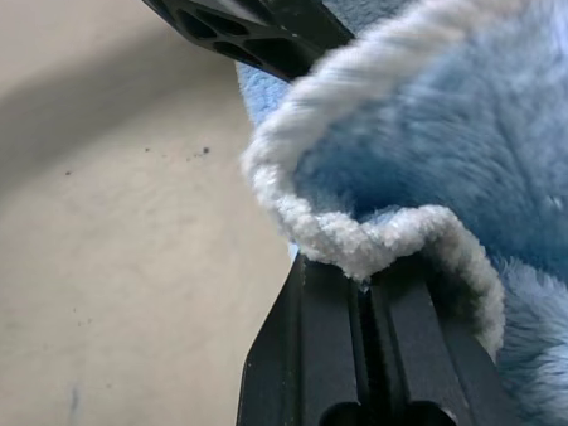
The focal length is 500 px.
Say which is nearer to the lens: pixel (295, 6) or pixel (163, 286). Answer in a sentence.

It's pixel (295, 6).

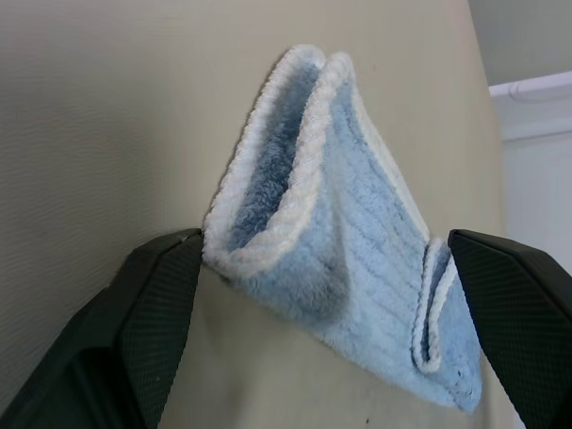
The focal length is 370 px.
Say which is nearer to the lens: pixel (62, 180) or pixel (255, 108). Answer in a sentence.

It's pixel (62, 180).

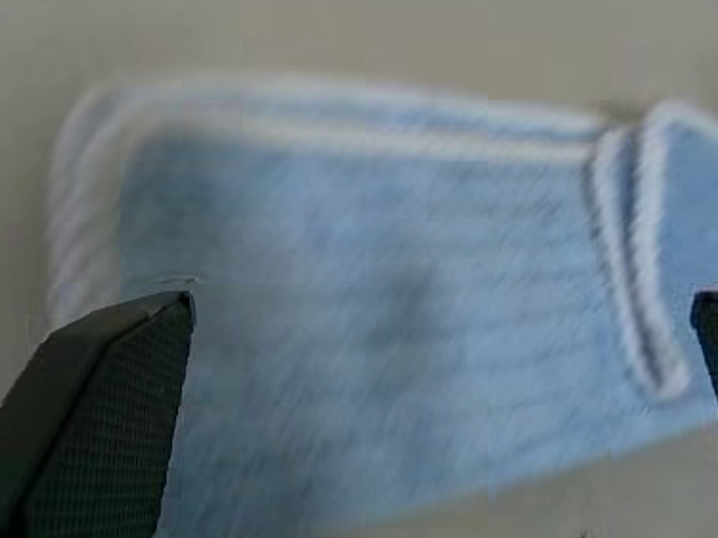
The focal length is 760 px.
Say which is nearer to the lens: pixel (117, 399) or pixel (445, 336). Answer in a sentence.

It's pixel (117, 399).

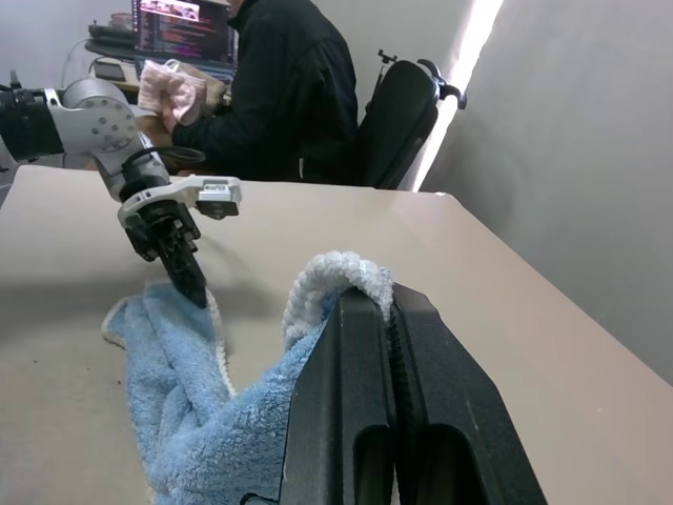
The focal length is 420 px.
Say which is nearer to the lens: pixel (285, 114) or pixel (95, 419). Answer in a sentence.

It's pixel (95, 419).

